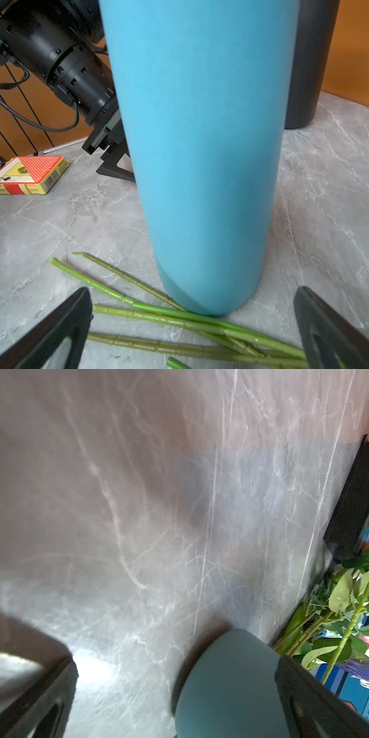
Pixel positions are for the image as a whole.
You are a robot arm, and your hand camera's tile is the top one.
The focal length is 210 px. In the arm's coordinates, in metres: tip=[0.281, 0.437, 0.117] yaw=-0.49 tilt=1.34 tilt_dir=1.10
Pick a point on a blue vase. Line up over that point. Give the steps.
Blue vase: at (201, 159)
Going straight down, the gripper lands at: (202, 356)
Offset right in the image ≈ 0.007 m
Offset up in the image ≈ 0.031 m
Image right, in the arm's axes = (cos(yaw), sin(yaw)) = (cos(-0.49), sin(-0.49)) = (0.882, -0.471)
Image up, in the arm's axes = (-sin(yaw), cos(yaw)) = (0.471, 0.882)
Move = offset right · image right + offset up · image up = 0.007 · (0.882, -0.471) + 0.031 · (0.471, 0.882) = (0.021, 0.024) m
Target = tip + move = (0.281, 0.437) + (0.021, 0.024) = (0.302, 0.461) m
Length of the move = √(0.021² + 0.024²) = 0.032 m
Already lined up (within 0.02 m)? 0.032 ≥ 0.02, so no
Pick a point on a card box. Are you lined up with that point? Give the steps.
Card box: at (28, 176)
Going straight down, the gripper lands at: (202, 356)
Offset right in the image ≈ -0.259 m
Offset up in the image ≈ 0.204 m
Image right, in the arm's axes = (cos(yaw), sin(yaw)) = (cos(-0.49), sin(-0.49)) = (0.882, -0.471)
Image up, in the arm's axes = (-sin(yaw), cos(yaw)) = (0.471, 0.882)
Move = offset right · image right + offset up · image up = -0.259 · (0.882, -0.471) + 0.204 · (0.471, 0.882) = (-0.132, 0.302) m
Target = tip + move = (0.281, 0.437) + (-0.132, 0.302) = (0.149, 0.739) m
Length of the move = √((-0.132)² + 0.302²) = 0.330 m
Lined up (within 0.02 m)? 0.330 ≥ 0.02, so no
